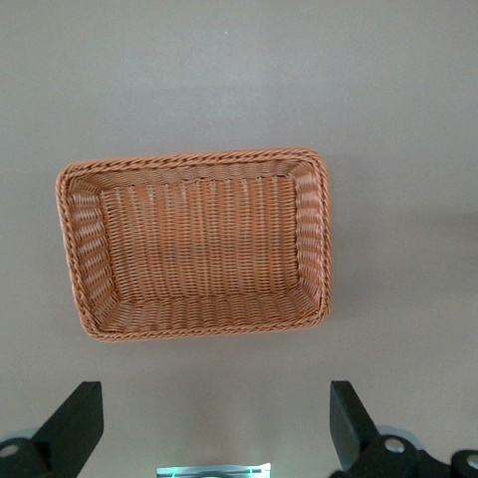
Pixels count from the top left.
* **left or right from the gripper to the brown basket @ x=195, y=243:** Left.
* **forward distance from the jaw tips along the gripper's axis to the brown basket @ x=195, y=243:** 40 cm.
